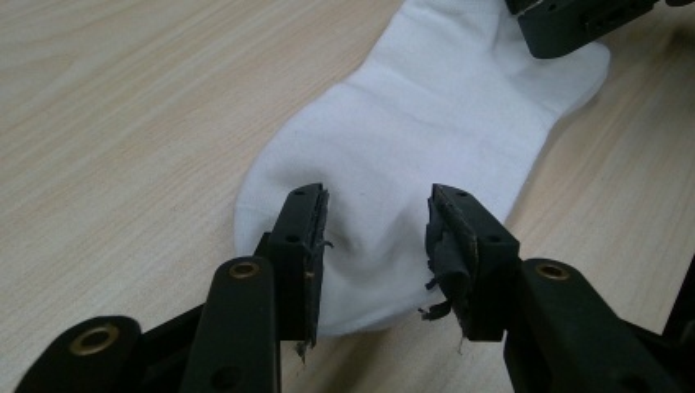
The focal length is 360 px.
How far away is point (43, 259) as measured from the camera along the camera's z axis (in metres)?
0.11

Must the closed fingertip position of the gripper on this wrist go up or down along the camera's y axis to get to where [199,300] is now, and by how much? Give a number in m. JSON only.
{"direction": "down", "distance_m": 0.025}

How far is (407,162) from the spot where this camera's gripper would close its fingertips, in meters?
0.02

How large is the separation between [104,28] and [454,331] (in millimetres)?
192

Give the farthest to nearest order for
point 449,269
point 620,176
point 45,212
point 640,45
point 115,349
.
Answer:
point 640,45 → point 620,176 → point 45,212 → point 449,269 → point 115,349

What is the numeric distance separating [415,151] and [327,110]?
0.115 ft

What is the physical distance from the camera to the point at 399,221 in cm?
10.4

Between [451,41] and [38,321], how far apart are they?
19.0 centimetres

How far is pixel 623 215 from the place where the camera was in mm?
139

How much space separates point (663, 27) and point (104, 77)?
286mm

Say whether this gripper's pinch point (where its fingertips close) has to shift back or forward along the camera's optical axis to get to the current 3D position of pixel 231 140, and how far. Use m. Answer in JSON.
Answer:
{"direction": "forward", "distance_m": 0.025}

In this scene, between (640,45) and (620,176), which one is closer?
(620,176)

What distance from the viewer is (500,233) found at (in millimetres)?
73

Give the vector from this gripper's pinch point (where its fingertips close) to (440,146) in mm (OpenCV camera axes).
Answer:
(25, -26, 18)

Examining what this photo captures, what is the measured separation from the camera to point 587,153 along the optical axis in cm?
15.2

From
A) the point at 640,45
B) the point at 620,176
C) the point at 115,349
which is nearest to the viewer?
the point at 115,349

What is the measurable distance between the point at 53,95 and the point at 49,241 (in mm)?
64

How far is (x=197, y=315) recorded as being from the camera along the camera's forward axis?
66 millimetres

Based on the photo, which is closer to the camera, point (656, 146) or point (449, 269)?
point (449, 269)

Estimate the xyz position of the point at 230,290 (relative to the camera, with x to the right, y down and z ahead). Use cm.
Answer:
(-2.1, 1.7, 6.2)

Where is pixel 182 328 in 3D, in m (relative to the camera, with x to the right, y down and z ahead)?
(-0.030, 0.024, 0.064)

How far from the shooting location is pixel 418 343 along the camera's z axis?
11.0 centimetres

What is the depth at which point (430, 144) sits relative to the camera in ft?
0.43

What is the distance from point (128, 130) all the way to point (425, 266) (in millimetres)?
121

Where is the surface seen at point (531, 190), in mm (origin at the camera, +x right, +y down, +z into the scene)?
(73, -2, 140)

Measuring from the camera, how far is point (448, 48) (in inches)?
6.54

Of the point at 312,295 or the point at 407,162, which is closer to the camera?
the point at 312,295
